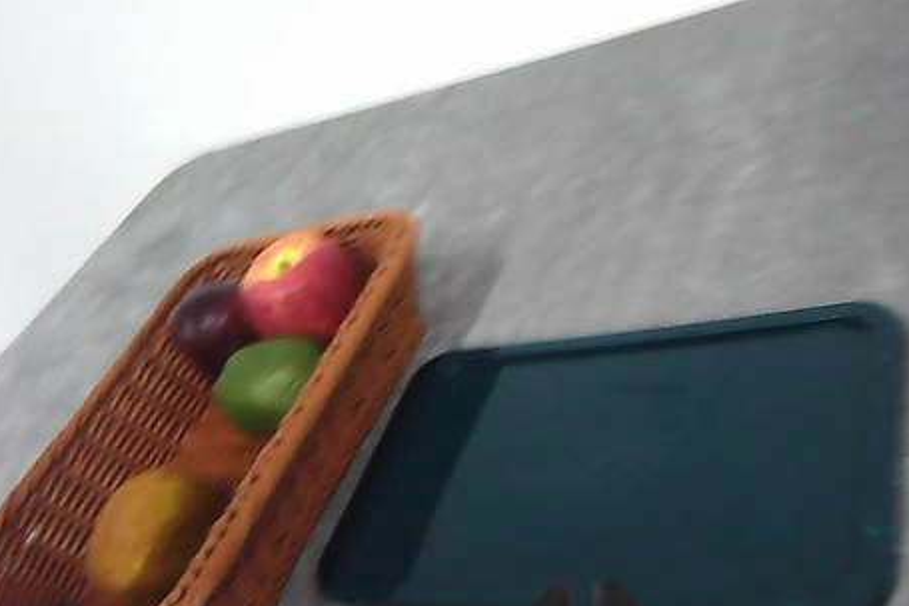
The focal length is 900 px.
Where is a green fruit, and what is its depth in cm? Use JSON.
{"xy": [264, 377], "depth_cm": 47.3}
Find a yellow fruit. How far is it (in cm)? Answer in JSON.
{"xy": [152, 527], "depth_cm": 43.7}
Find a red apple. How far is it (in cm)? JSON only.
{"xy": [304, 283], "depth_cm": 50.0}
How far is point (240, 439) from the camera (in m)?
0.530
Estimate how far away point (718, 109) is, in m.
0.584
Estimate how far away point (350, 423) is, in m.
0.482
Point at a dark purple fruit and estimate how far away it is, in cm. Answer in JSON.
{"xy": [210, 323], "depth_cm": 52.7}
